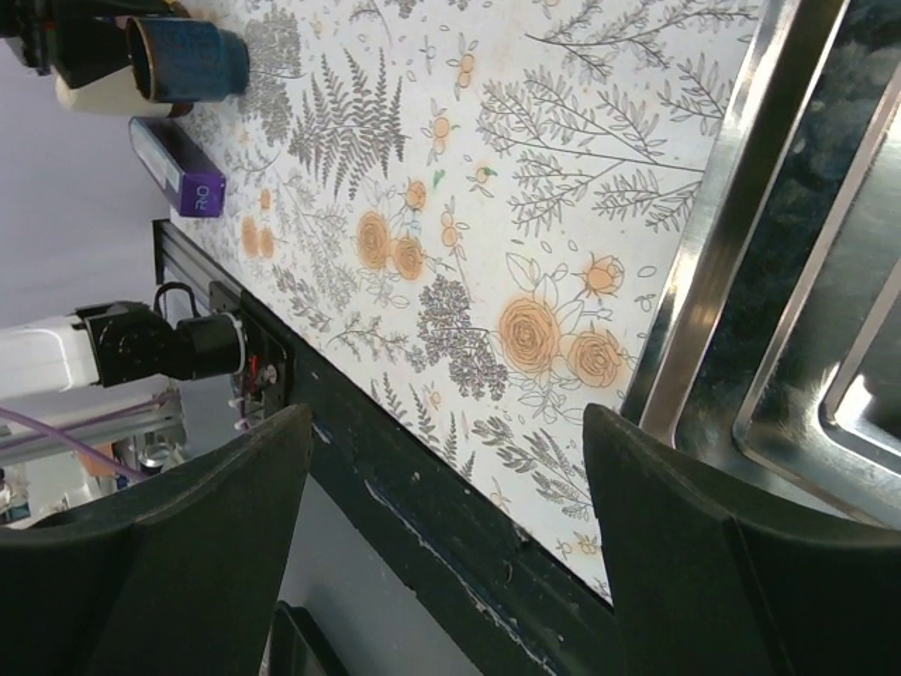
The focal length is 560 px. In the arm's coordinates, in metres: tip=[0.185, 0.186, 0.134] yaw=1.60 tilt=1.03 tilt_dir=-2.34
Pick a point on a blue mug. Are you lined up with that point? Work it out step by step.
Blue mug: at (186, 62)
Where the gripper would land if lowered vertically: (668, 351)
Gap right in the image ~ -0.397 m
Gap up in the image ~ 0.180 m
Image right, in the arm's axes = (cos(yaw), sin(yaw)) = (cos(1.60), sin(1.60)) = (-0.029, 1.000)
Image up, in the arm's axes = (-sin(yaw), cos(yaw)) = (-1.000, -0.029)
Move = gap right * image right + gap up * image up = -0.397 * (-0.029, 1.000) + 0.180 * (-1.000, -0.029) = (-0.168, -0.402) m
Goal = tip + move = (0.185, 0.186) + (-0.168, -0.402) = (0.017, -0.216) m
Length of the move = sqrt((-0.168)**2 + (-0.402)**2) = 0.436 m
Lined up (within 0.02 m)? 0.436 >= 0.02, so no
